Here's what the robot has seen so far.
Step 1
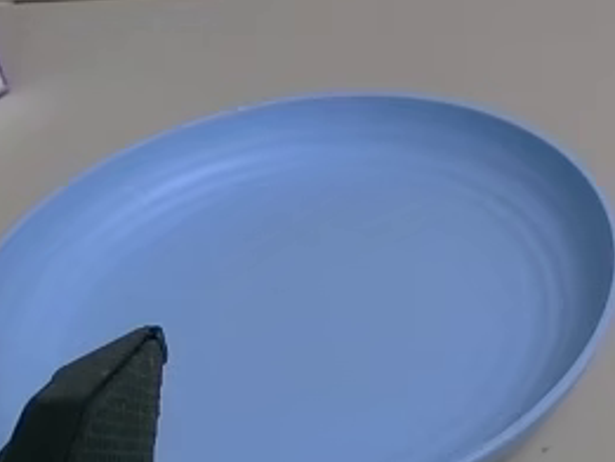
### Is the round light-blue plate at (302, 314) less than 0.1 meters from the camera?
No

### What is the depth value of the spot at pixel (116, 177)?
Around 0.33 meters

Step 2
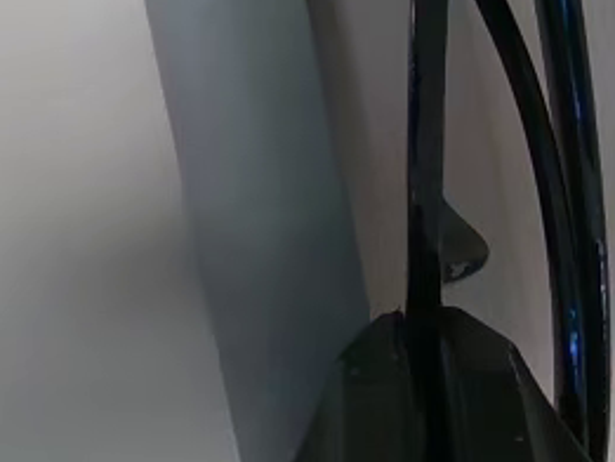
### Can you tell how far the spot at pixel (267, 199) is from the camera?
Around 0.14 meters

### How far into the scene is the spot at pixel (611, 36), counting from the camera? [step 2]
Around 0.17 meters

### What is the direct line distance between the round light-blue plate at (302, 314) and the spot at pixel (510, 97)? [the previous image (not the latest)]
Around 0.16 meters

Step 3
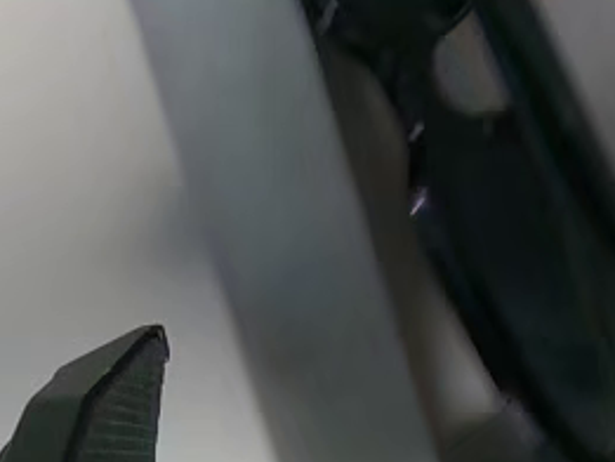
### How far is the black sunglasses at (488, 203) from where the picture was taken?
Around 0.12 meters

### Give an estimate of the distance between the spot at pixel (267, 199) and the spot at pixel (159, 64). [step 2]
Around 0.03 meters

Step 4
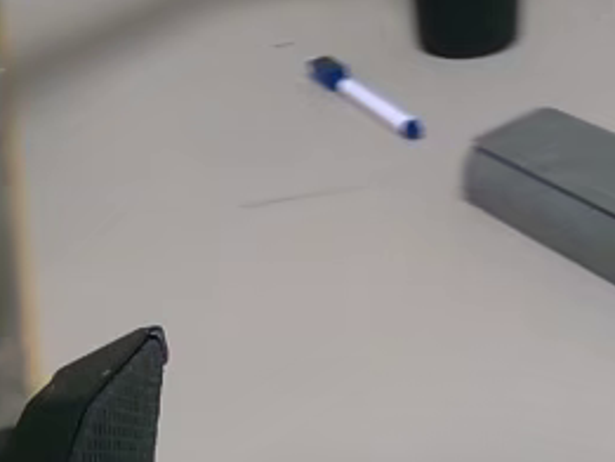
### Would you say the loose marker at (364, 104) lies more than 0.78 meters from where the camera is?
No

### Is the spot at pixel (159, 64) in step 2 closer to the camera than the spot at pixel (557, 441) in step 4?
Yes

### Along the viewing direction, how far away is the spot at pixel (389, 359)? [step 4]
Around 0.32 meters

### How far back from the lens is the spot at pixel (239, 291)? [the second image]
Around 0.14 meters

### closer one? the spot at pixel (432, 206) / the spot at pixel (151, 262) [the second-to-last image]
The spot at pixel (432, 206)

